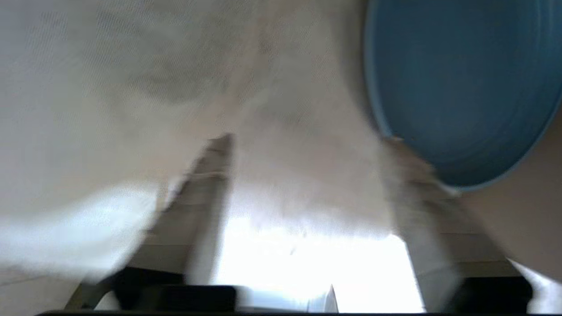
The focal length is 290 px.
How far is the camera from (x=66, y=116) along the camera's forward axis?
0.149 meters

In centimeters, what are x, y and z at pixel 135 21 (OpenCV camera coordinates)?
(-6.5, -6.2, 13.2)

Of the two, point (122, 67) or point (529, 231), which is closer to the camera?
point (122, 67)

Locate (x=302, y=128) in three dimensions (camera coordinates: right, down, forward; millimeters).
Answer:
(14, -20, 189)

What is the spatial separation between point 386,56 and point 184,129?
0.423 feet

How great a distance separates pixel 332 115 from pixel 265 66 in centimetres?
5.2

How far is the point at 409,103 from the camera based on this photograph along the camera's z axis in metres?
0.194

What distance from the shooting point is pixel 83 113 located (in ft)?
0.491

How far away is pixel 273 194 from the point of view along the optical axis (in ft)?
0.767

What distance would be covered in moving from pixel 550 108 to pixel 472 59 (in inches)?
3.36

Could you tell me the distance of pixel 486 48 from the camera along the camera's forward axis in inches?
8.32

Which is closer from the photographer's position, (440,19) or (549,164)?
(440,19)

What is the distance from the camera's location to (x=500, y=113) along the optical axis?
9.23 inches

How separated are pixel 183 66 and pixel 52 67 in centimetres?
5.7

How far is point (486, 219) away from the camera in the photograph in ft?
0.845

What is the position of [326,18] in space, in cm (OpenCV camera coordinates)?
(2.5, -7.6, 15.8)

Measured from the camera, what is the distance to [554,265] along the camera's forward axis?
0.215 m

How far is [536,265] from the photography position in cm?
22.3

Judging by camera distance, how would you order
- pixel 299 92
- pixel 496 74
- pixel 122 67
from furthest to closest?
pixel 496 74 → pixel 299 92 → pixel 122 67

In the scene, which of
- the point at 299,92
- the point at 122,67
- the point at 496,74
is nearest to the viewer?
the point at 122,67

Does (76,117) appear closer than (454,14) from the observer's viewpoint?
Yes

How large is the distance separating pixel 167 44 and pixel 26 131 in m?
0.087

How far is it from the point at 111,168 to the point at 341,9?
164 mm
